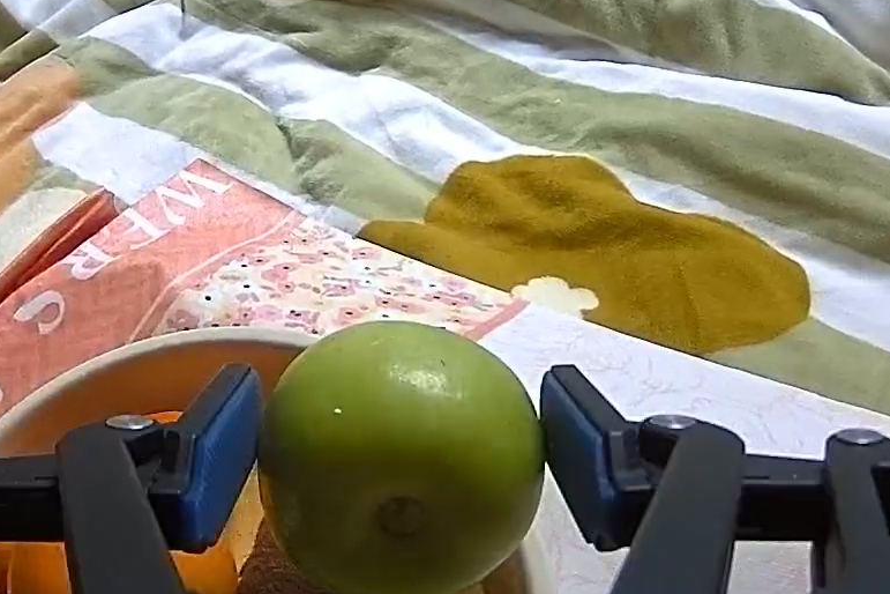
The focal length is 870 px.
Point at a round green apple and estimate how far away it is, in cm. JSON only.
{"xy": [402, 465], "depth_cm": 11.4}
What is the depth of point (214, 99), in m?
0.741
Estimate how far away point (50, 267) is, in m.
0.342
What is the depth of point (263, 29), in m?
0.793
